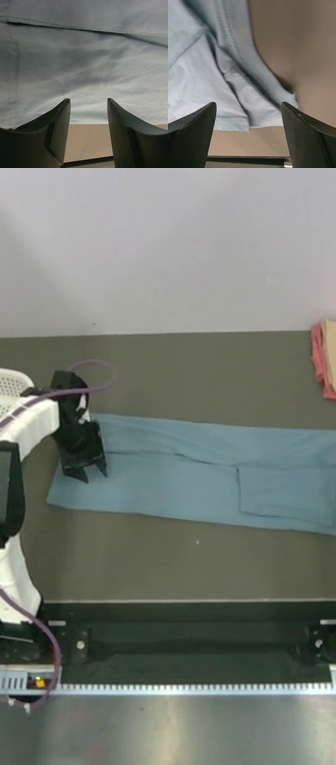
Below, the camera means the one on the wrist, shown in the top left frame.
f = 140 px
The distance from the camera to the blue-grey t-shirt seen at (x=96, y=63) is 13.9 cm.
